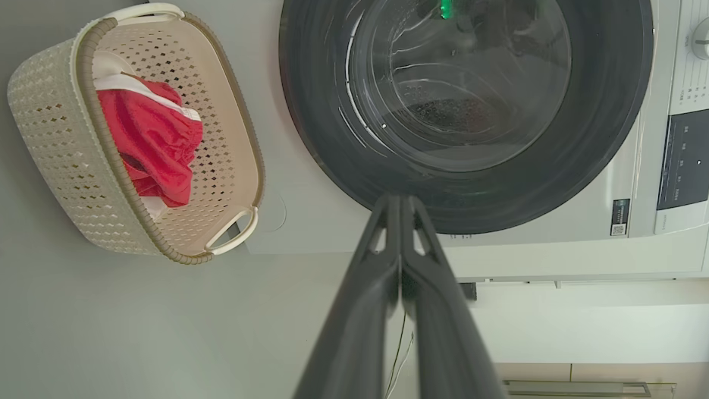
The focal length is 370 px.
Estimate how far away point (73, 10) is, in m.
0.412
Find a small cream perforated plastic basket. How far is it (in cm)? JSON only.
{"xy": [76, 165], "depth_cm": 33.4}
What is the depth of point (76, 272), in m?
0.418
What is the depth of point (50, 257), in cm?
39.1
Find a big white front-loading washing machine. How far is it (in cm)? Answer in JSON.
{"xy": [477, 27], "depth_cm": 48.5}
